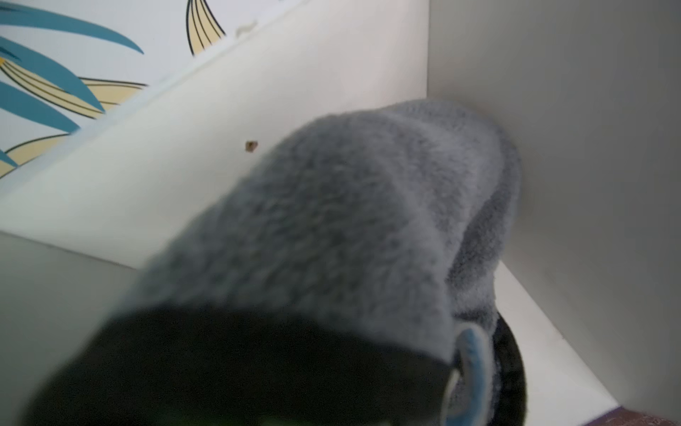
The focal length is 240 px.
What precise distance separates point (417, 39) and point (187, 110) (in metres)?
0.09

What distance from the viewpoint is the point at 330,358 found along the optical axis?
0.151 ft

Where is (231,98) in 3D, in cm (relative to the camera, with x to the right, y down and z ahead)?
(-4.1, -4.0, 8.9)

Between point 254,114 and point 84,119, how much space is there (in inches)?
13.27

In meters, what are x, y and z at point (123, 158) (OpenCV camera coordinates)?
(-0.081, -0.019, 0.088)

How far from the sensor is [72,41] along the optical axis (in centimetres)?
24.0

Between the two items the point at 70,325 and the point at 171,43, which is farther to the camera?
the point at 171,43

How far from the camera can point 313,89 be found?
0.323ft

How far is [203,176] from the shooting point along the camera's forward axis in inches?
4.19

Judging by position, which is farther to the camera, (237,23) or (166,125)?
(237,23)

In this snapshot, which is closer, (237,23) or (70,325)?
(70,325)

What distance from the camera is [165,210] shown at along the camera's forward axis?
111 millimetres

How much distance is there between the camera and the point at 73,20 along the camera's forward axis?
0.23 metres

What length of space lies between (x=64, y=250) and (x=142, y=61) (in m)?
0.27

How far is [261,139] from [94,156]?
0.06 m

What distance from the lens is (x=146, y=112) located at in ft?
0.27

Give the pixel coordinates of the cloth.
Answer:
[350, 221]

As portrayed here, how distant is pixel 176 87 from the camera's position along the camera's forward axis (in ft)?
0.26
